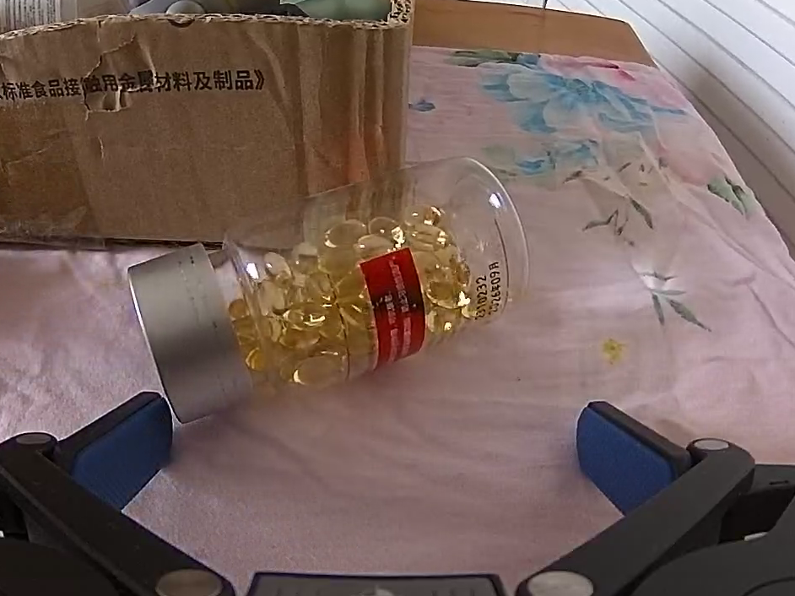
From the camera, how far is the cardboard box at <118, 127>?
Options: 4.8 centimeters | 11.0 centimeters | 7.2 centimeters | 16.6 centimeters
16.6 centimeters
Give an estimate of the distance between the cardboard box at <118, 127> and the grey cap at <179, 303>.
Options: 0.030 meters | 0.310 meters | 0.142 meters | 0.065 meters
0.065 meters
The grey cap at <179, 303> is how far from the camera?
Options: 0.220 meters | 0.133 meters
0.133 meters
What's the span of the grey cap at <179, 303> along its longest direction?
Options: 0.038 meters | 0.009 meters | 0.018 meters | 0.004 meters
0.038 meters
